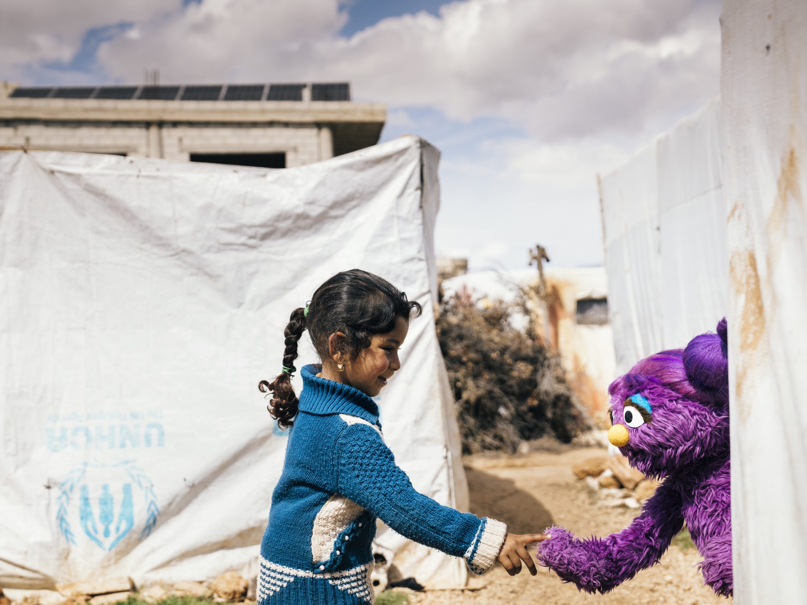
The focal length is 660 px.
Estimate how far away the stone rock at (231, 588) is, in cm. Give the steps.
Opposite edges: (210, 586), (248, 586)
True size ≈ 22.5 cm
Size in the image = 248 − 210 = 38 px
Depth = focal length × true size ÷ size in the image = 660 × 22.5 ÷ 38 = 390.8 cm
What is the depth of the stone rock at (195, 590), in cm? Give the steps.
Opposite edges: (172, 589), (212, 591)
True size ≈ 23.8 cm
Size in the image = √((212 − 172)² + (591 − 589)²) = 40 px
Depth = focal length × true size ÷ size in the image = 660 × 23.8 ÷ 40 = 392.7 cm
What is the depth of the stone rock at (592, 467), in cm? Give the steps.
Opposite edges: (572, 469), (607, 465)
True size ≈ 36.2 cm
Size in the image = √((607 − 572)² + (469 − 465)²) = 35 px
Depth = focal length × true size ÷ size in the image = 660 × 36.2 ÷ 35 = 682.6 cm
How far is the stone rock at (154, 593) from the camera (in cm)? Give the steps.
Opposite edges: (140, 598), (167, 589)
True size ≈ 17.0 cm
Size in the image = √((167 − 140)² + (598 − 589)²) = 28 px
Depth = focal length × true size ÷ size in the image = 660 × 17.0 ÷ 28 = 400.7 cm
